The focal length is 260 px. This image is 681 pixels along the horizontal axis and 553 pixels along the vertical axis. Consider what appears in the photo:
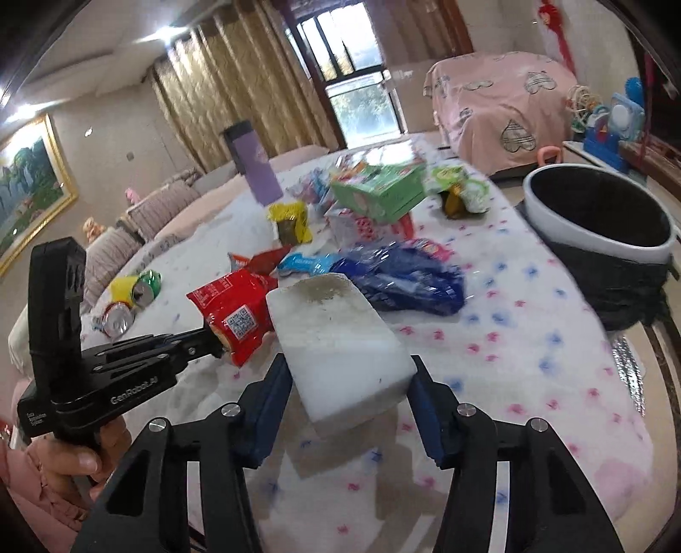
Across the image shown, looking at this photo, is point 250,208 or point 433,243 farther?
point 250,208

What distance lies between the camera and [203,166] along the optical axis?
91.08 inches

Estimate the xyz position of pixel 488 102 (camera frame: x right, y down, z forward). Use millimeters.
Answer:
(802, -1068, 1025)

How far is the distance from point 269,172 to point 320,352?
1.632 ft

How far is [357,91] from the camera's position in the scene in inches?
111.06

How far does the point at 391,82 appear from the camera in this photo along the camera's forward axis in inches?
101.73

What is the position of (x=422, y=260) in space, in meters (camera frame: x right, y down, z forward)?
(0.051, -0.021, 0.171)

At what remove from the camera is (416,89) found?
2557mm

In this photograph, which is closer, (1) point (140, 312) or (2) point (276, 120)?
(1) point (140, 312)

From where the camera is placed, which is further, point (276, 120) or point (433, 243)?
point (276, 120)

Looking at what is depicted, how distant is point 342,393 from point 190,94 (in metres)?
3.029

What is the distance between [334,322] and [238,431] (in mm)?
63

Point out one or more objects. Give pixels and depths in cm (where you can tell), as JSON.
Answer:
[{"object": "tall purple cup", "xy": [256, 168], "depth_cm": 46.6}, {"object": "yellow wrapper", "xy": [292, 219], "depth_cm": 30.5}, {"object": "blue wrapper", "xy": [409, 276], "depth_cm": 16.5}, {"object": "green box", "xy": [379, 191], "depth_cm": 19.0}, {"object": "white round bin", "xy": [596, 212]}, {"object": "white foam block", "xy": [336, 336], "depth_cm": 11.0}]

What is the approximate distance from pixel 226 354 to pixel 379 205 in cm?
18.7

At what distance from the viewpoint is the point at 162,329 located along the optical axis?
0.987 ft

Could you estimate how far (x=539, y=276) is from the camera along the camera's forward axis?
0.533ft

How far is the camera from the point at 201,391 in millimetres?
194

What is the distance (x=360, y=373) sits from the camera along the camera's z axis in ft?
0.321
